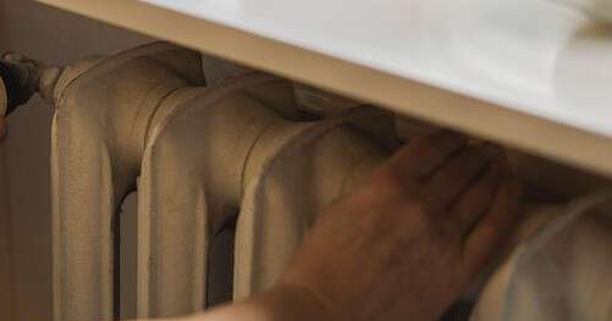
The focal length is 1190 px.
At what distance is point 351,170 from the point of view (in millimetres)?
719

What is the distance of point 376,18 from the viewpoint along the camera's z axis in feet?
2.05

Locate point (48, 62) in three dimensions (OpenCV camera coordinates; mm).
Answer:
(-246, -93, 1119)

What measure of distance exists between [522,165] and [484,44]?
0.22 m

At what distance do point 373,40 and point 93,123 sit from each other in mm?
286

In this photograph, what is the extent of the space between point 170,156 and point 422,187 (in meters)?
0.19

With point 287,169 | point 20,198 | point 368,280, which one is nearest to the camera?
point 368,280

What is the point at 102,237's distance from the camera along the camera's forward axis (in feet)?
2.81

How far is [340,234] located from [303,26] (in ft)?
0.36

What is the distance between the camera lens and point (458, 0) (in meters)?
0.65

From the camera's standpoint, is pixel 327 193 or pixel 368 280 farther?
pixel 327 193

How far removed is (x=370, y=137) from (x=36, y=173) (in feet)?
1.80

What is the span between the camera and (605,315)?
64cm

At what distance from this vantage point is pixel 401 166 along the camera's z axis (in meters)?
0.65

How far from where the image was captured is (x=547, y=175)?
80 cm

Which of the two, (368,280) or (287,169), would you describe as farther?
(287,169)

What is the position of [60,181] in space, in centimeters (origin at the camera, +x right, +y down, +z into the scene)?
(-18, 2, 84)

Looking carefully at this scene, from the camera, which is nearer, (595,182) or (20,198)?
(595,182)

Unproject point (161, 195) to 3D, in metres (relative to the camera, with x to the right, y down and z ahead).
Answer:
(-0.09, 0.02, 0.77)

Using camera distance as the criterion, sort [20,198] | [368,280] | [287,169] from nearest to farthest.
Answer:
[368,280]
[287,169]
[20,198]

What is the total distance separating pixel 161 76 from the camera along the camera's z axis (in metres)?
0.84

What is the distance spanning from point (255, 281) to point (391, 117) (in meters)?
0.14

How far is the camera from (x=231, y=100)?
0.79 meters
